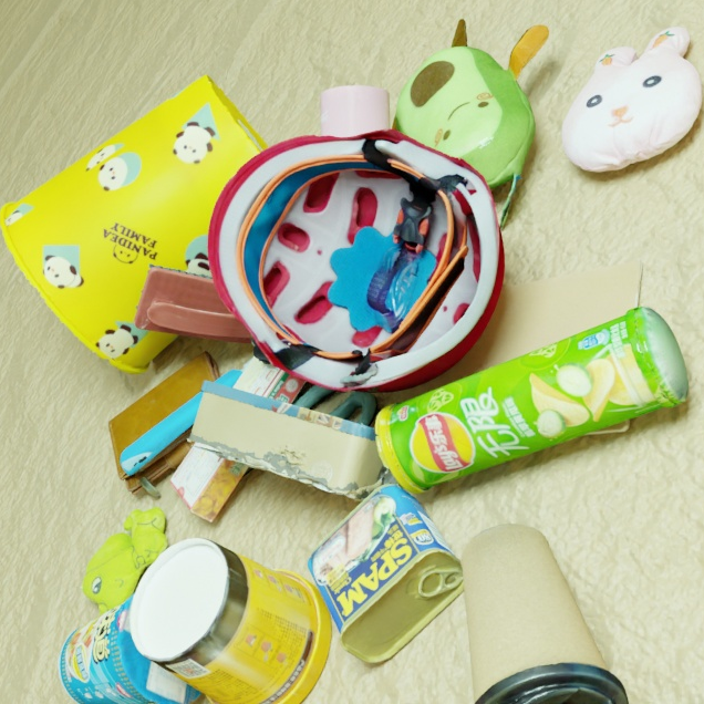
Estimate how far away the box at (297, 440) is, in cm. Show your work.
Edge pixels: (197, 414), (382, 472)
True span ≈ 15.8 cm
Span in pixels = √((382 - 197)² + (472 - 414)²) = 194 px
Focal length ≈ 1020 px
Depth = focal length · true span / span in pixels = 1020 · 15.8 / 194 = 83.1 cm
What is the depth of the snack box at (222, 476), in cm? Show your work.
Edge pixels: (279, 368), (187, 507)
True span ≈ 15.4 cm
Span in pixels = √((279 - 187)² + (507 - 368)²) = 167 px
Depth = focal length · true span / span in pixels = 1020 · 15.4 / 167 = 94.1 cm
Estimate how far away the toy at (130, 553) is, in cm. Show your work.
Edge pixels: (164, 513), (89, 598)
True span ≈ 10.7 cm
Span in pixels = √((164 - 89)² + (598 - 513)²) = 113 px
Depth = focal length · true span / span in pixels = 1020 · 10.7 / 113 = 96.6 cm
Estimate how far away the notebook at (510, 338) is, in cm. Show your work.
Edge pixels: (382, 399), (640, 298)
True span ≈ 22.0 cm
Span in pixels = √((640 - 382)² + (399 - 298)²) = 277 px
Depth = focal length · true span / span in pixels = 1020 · 22.0 / 277 = 81.0 cm
